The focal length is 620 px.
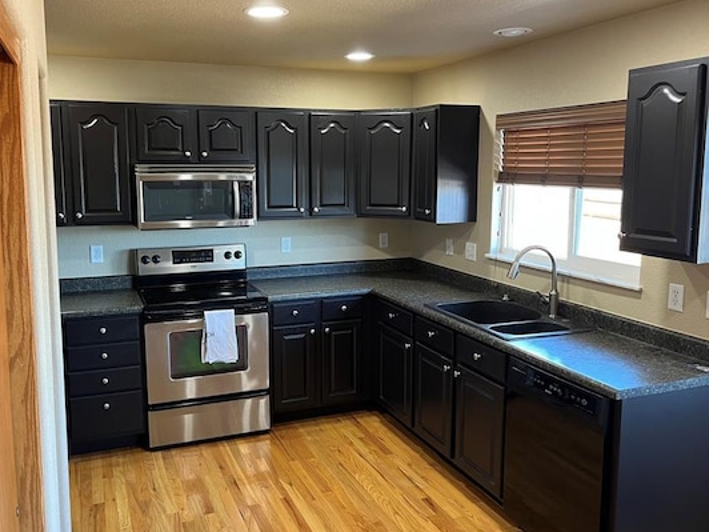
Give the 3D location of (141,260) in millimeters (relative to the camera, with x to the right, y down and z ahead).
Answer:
(-1415, -36, 4052)

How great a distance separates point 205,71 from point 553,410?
3.11m

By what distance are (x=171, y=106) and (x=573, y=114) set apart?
7.82ft

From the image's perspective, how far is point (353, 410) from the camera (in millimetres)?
4433

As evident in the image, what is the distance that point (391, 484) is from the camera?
3403 millimetres

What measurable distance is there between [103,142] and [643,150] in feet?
9.67

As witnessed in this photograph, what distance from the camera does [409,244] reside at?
16.3ft

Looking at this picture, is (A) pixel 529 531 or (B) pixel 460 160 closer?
(A) pixel 529 531

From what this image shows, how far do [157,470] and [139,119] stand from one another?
210 centimetres

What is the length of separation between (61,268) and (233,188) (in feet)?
4.02

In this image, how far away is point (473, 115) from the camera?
3.97 meters

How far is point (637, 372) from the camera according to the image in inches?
98.0

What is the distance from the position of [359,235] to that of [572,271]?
1890mm

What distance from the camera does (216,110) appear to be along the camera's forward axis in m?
3.95

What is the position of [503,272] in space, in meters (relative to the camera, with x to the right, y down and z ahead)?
(0.92, 0.04, 3.86)

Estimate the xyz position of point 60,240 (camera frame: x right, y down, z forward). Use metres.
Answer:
(-1.90, -0.16, 3.92)

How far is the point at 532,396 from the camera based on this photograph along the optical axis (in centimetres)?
276

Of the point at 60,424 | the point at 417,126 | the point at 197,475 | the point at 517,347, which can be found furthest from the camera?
the point at 417,126

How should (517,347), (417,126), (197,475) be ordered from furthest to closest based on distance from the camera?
(417,126) > (197,475) > (517,347)

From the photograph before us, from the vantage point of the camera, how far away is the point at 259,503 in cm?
320

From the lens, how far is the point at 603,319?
312cm

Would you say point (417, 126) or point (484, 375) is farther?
point (417, 126)

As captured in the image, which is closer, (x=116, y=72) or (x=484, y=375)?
(x=484, y=375)
